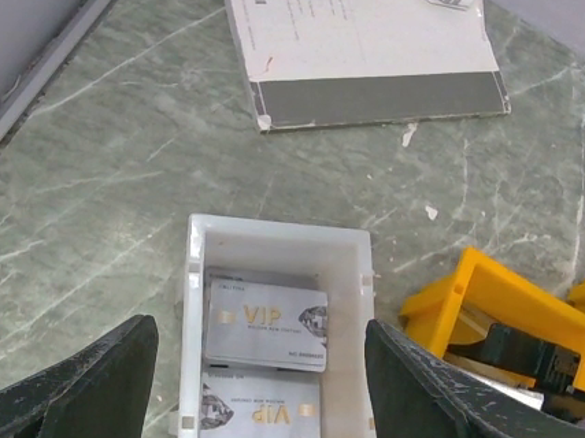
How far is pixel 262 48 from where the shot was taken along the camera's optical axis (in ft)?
1.549

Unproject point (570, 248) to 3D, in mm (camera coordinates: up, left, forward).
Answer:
(-28, -259, 510)

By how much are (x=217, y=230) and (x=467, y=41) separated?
1.159 ft

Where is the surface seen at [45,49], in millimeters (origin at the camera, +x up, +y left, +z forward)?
(138, 201, 437)

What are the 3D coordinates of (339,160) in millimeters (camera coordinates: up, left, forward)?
(49, -39, 468)

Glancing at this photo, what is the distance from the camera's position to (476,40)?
549 millimetres

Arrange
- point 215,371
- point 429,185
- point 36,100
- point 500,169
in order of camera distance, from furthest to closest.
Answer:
1. point 500,169
2. point 429,185
3. point 36,100
4. point 215,371

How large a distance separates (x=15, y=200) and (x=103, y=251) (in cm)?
7.2

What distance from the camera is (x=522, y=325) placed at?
41.8 centimetres

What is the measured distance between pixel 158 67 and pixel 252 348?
0.245m

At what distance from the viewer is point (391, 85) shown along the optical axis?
1.650ft

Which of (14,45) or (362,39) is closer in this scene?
(14,45)

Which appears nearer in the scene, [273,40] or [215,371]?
[215,371]

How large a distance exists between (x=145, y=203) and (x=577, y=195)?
1.344 ft

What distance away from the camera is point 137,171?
41.1 centimetres

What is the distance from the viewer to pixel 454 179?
49.8 cm

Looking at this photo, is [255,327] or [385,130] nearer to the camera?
[255,327]

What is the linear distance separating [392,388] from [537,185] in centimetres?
46.4

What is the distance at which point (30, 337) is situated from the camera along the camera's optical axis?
1.134 ft

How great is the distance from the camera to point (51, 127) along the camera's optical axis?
0.403 metres

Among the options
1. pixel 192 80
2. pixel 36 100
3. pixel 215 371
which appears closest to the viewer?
pixel 215 371

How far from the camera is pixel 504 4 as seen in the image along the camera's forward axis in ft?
1.968

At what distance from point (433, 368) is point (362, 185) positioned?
368 mm
